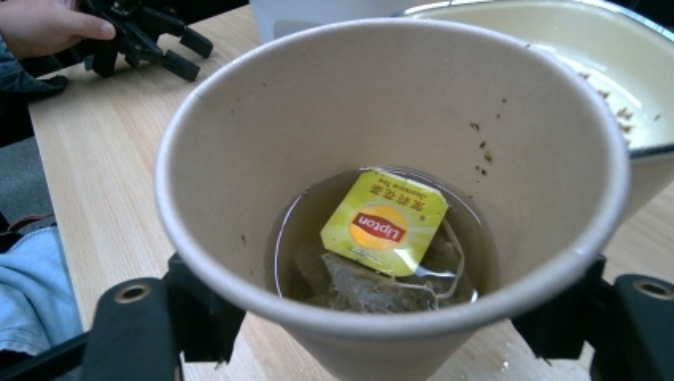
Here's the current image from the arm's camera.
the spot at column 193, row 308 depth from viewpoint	7.0 cm
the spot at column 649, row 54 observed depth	16.9 cm
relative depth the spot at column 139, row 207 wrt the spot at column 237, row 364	9.2 cm
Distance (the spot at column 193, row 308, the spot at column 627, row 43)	23.5 cm
